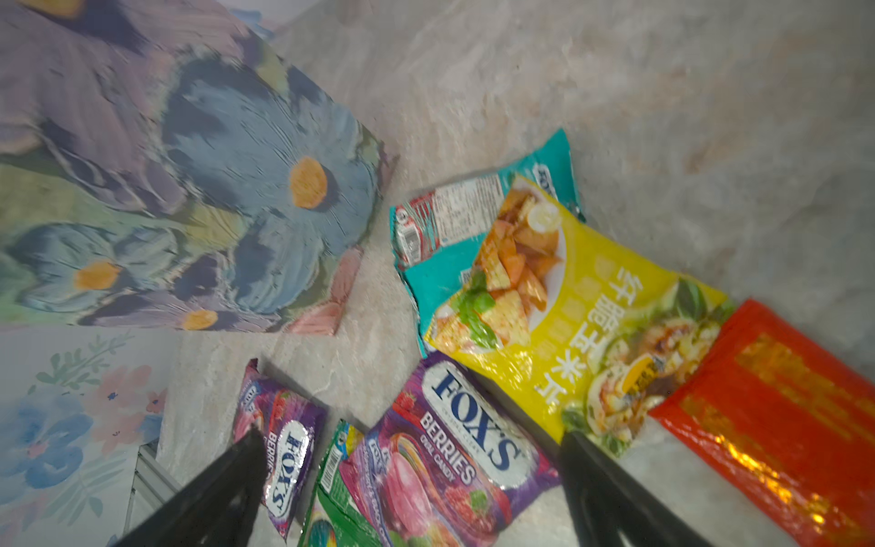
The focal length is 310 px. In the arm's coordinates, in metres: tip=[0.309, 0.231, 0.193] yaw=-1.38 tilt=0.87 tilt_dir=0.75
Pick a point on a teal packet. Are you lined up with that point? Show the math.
Teal packet: pixel (442, 223)
Where the gripper would land if lowered vertically: (518, 397)
Error right in the image ≈ -0.054 m
Error up in the image ≈ 0.130 m
Image right, in the arm's axes = (cos(yaw), sin(yaw)) = (cos(-1.38), sin(-1.38)) = (0.190, -0.982)
Image up, in the arm's axes = (-sin(yaw), cos(yaw)) = (0.982, 0.190)
Move = error right × image right + error up × image up = -0.054 × (0.190, -0.982) + 0.130 × (0.982, 0.190) = (0.117, 0.078) m
Goal = tip + move = (0.309, 0.231) + (0.117, 0.078) = (0.426, 0.309) m
Length of the move = √(0.117² + 0.078²) = 0.141 m
Lined up (within 0.02 m)? 0.141 ≥ 0.02, so no
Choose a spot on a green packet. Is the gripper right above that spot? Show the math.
Green packet: pixel (335, 525)
Where the gripper would land if lowered vertically: (518, 397)
Error right in the image ≈ -0.175 m
Error up in the image ≈ -0.114 m
Image right, in the arm's axes = (cos(yaw), sin(yaw)) = (cos(-1.38), sin(-1.38)) = (0.190, -0.982)
Image up, in the arm's axes = (-sin(yaw), cos(yaw)) = (0.982, 0.190)
Move = error right × image right + error up × image up = -0.175 × (0.190, -0.982) + (-0.114) × (0.982, 0.190) = (-0.145, 0.150) m
Goal = tip + move = (0.309, 0.231) + (-0.145, 0.150) = (0.164, 0.381) m
Length of the move = √((-0.145)² + 0.150²) = 0.209 m
Lined up (within 0.02 m)? 0.209 ≥ 0.02, so no
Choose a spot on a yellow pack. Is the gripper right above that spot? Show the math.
Yellow pack: pixel (588, 329)
Where the gripper would land if lowered vertically: (518, 397)
Error right in the image ≈ 0.045 m
Error up in the image ≈ 0.040 m
Image right, in the arm's axes = (cos(yaw), sin(yaw)) = (cos(-1.38), sin(-1.38)) = (0.190, -0.982)
Image up, in the arm's axes = (-sin(yaw), cos(yaw)) = (0.982, 0.190)
Move = error right × image right + error up × image up = 0.045 × (0.190, -0.982) + 0.040 × (0.982, 0.190) = (0.048, -0.037) m
Goal = tip + move = (0.309, 0.231) + (0.048, -0.037) = (0.357, 0.194) m
Length of the move = √(0.048² + (-0.037)²) = 0.061 m
Lined up (within 0.02 m)? 0.061 ≥ 0.02, so no
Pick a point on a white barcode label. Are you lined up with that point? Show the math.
White barcode label: pixel (335, 454)
Where the gripper would land if lowered vertically: (518, 397)
Error right in the image ≈ -0.186 m
Error up in the image ≈ -0.063 m
Image right, in the arm's axes = (cos(yaw), sin(yaw)) = (cos(-1.38), sin(-1.38)) = (0.190, -0.982)
Image up, in the arm's axes = (-sin(yaw), cos(yaw)) = (0.982, 0.190)
Move = error right × image right + error up × image up = -0.186 × (0.190, -0.982) + (-0.063) × (0.982, 0.190) = (-0.097, 0.171) m
Goal = tip + move = (0.309, 0.231) + (-0.097, 0.171) = (0.212, 0.402) m
Length of the move = √((-0.097)² + 0.171²) = 0.197 m
Lined up (within 0.02 m)? 0.197 ≥ 0.02, so no
